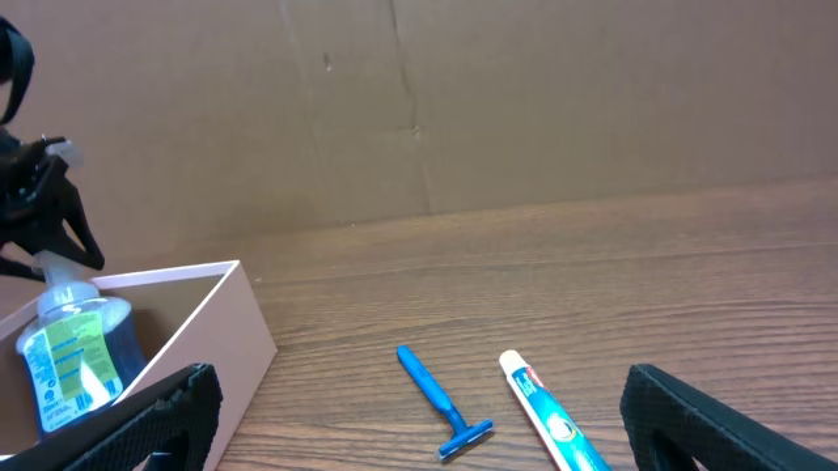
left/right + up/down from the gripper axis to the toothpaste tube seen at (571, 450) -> 0.092 meters to the right, 0.150 meters down
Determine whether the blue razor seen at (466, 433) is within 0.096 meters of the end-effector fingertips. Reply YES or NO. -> NO
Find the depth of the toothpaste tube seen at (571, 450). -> about 0.250 meters
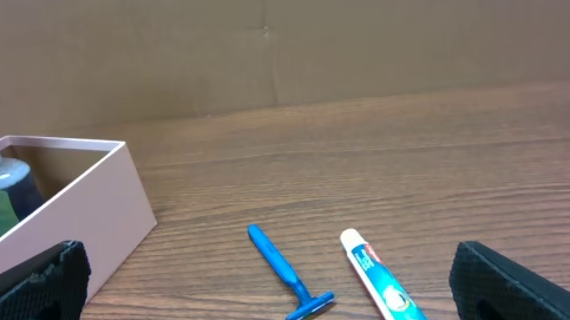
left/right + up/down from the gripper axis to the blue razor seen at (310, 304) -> 0.034 meters to the right, 0.168 meters down
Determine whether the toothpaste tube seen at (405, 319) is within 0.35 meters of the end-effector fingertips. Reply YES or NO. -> YES
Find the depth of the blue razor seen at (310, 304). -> about 0.283 meters
